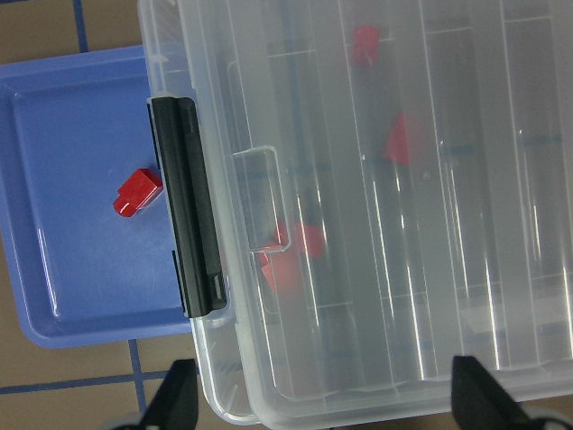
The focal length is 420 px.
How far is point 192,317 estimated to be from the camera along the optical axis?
32.9 cm

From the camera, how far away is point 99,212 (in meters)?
0.509

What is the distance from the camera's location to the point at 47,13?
19.15 inches

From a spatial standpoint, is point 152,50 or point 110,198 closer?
point 152,50

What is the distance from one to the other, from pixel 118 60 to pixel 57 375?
39.6 centimetres

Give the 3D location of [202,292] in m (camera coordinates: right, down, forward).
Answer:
(-0.066, 0.061, 0.331)

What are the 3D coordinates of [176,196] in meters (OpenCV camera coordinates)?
(-0.086, -0.014, 0.326)

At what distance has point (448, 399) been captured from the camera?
278 millimetres

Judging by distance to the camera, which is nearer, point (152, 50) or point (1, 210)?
point (152, 50)

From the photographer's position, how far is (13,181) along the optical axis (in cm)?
48.9

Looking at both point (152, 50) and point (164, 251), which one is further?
point (164, 251)

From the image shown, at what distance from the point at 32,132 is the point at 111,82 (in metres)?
0.113

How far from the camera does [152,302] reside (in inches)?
20.44

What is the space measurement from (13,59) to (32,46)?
1.04 inches

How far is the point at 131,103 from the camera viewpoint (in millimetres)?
495

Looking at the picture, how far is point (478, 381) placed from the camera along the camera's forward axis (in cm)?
12.5

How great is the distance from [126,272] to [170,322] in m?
0.083

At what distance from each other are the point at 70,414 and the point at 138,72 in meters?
0.439

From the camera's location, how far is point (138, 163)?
19.76 inches

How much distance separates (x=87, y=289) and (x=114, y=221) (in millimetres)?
93

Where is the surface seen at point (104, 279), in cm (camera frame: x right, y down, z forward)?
(-22.5, 7.9, 51.7)
